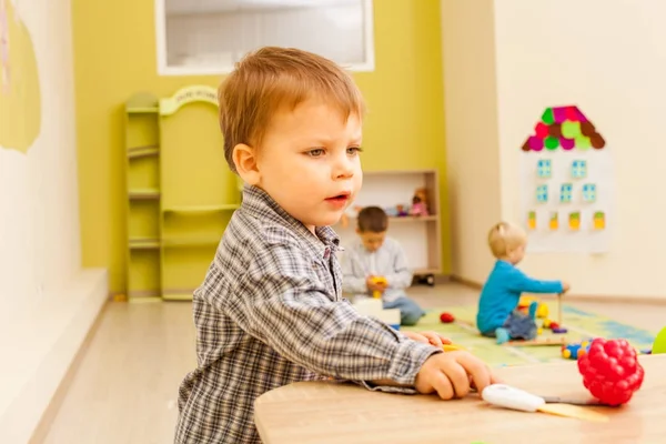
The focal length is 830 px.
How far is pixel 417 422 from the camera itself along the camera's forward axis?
27.1 inches

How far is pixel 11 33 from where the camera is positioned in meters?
3.28

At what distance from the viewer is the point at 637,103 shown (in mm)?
4715

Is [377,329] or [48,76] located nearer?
[377,329]

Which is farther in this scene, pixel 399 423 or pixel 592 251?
pixel 592 251

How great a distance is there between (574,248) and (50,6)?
131 inches

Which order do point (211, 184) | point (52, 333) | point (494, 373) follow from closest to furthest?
point (494, 373)
point (52, 333)
point (211, 184)

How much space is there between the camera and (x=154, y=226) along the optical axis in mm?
5758

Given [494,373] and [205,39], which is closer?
[494,373]

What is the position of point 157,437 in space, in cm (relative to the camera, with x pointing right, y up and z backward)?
(-50, -61, -234)

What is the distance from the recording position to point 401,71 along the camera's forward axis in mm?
6066

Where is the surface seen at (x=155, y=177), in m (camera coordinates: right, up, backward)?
(-1.23, 0.31, -5.74)

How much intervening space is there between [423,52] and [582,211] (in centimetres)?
188

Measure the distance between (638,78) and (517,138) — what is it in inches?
30.0

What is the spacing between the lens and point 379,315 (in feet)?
12.9

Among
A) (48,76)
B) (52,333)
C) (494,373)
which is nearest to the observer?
(494,373)

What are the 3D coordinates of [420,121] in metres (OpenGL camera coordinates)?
(0.64, 0.74, -6.10)

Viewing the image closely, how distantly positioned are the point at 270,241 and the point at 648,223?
13.9 ft

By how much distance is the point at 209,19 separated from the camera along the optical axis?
588 cm

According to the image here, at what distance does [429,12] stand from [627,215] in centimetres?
225

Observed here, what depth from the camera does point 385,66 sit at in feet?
19.8

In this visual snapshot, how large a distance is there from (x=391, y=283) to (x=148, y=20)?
9.13 feet

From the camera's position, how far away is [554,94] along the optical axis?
16.2ft
